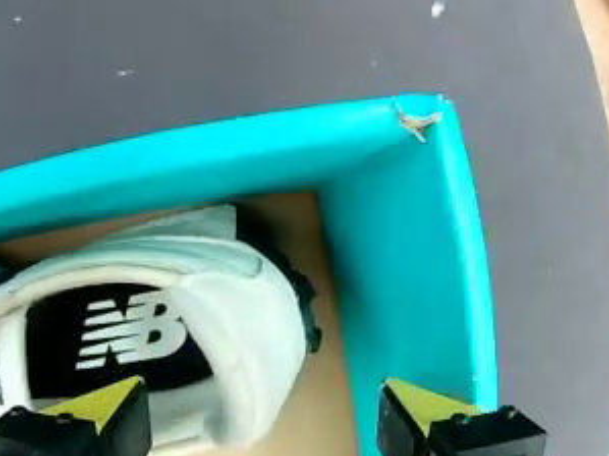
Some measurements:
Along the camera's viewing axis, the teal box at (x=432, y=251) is 10.3 cm out.
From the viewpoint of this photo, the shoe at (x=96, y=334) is 16.5 cm away.
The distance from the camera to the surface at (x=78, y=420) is 7.9 cm.
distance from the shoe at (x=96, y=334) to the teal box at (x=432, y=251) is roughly 14.1 cm
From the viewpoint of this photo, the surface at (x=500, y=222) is 24.6 cm away.
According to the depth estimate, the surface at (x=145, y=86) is 20.8 cm from the camera.
